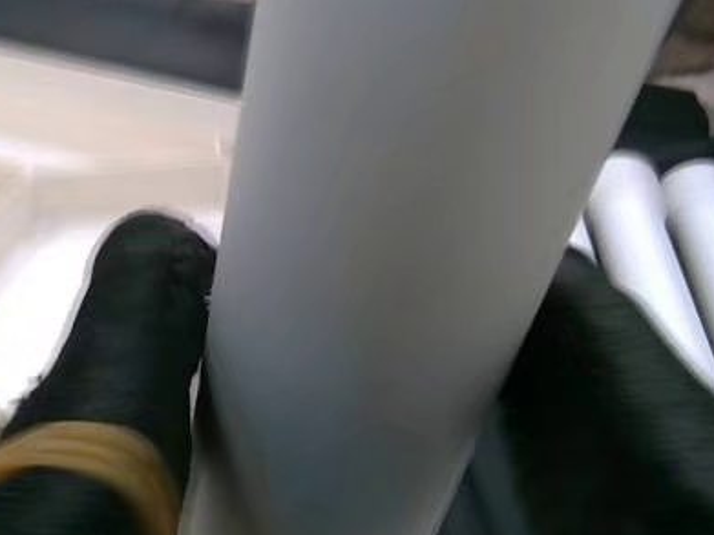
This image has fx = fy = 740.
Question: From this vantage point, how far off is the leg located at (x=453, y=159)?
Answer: From where the picture was taken, the leg located at (x=453, y=159) is about 5.8 cm away.

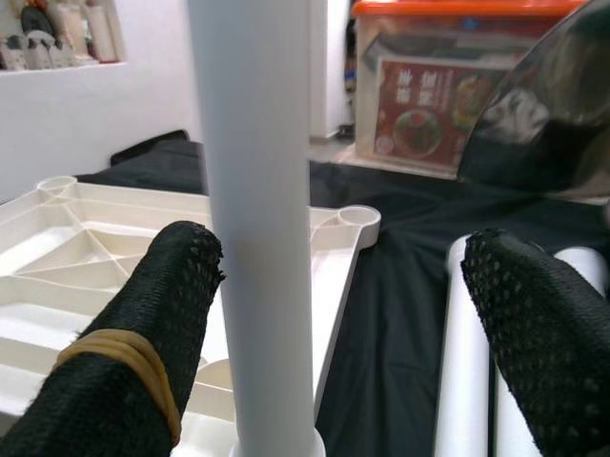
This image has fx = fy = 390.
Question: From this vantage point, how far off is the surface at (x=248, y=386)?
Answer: From where the picture was taken, the surface at (x=248, y=386) is about 13.5 cm away.

